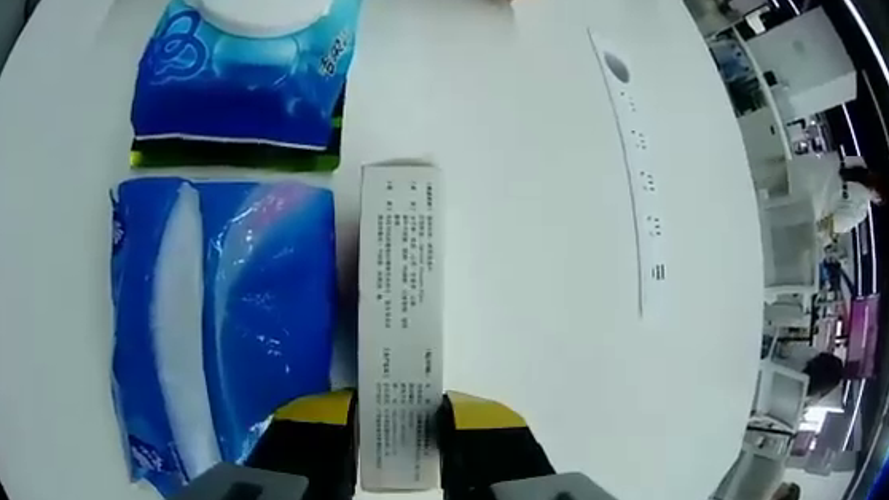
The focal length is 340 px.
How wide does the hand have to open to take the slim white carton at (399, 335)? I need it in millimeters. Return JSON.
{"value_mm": 26}
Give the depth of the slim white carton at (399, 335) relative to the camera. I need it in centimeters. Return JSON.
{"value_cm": 10.2}
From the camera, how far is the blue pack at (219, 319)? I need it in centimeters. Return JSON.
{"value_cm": 9.1}
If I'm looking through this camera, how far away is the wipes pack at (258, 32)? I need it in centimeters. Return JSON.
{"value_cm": 10.2}
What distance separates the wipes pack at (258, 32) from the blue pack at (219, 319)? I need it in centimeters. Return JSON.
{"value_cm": 10.3}
